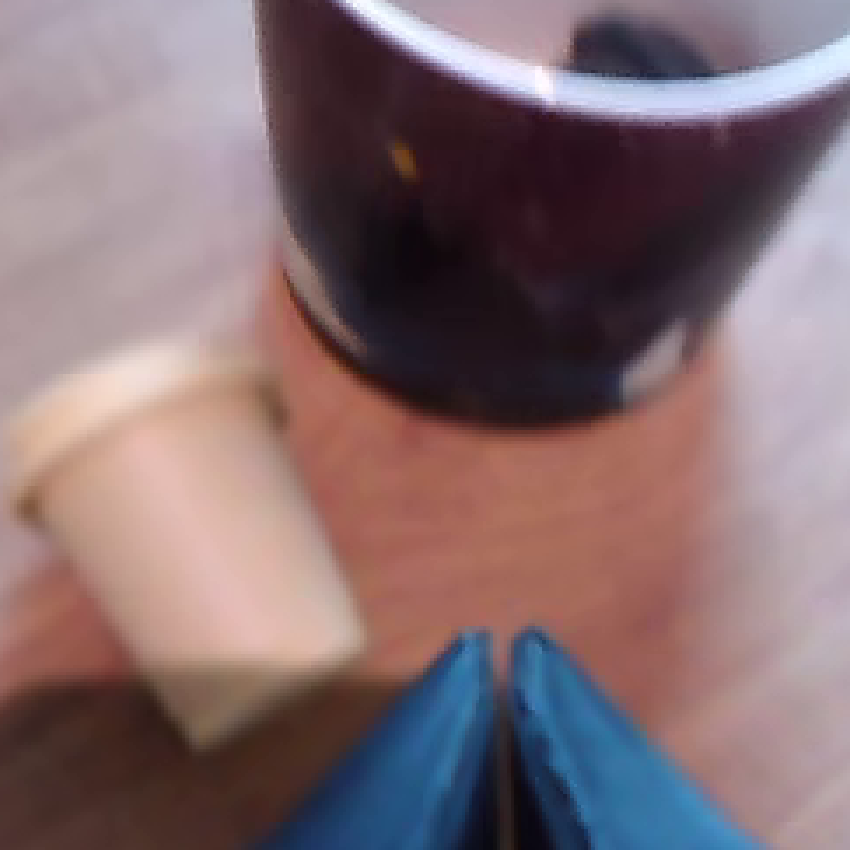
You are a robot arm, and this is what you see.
[INFO] the space-print coffee cup z distance from camera: 23 cm.
[INFO] the cream-beige capsule est. width: 3 cm.
[INFO] distance from camera to the cream-beige capsule: 18 cm.
